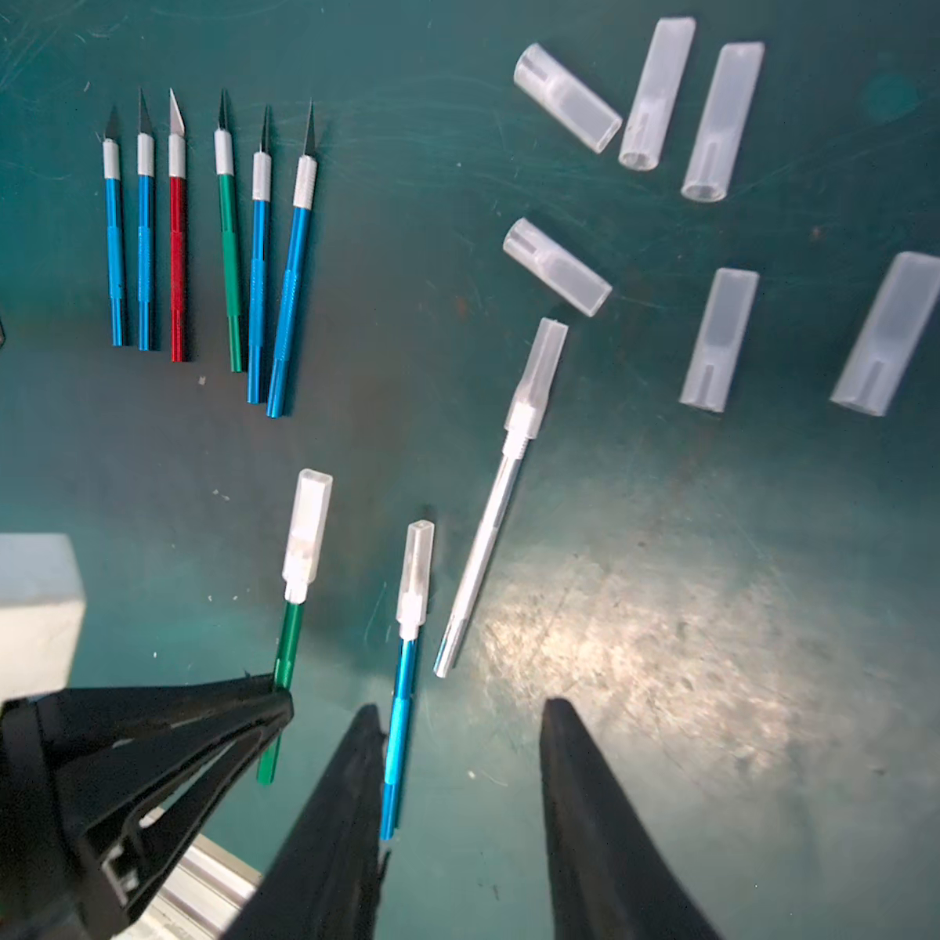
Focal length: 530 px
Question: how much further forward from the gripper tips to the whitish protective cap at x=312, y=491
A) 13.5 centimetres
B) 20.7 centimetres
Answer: A

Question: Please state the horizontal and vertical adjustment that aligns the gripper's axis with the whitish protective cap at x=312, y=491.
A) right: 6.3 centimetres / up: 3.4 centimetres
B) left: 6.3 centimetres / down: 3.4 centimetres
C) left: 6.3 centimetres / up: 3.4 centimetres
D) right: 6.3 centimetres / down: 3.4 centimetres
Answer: B

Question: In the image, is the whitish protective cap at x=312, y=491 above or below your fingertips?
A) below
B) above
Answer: B

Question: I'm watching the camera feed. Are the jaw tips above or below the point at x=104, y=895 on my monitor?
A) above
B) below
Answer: A

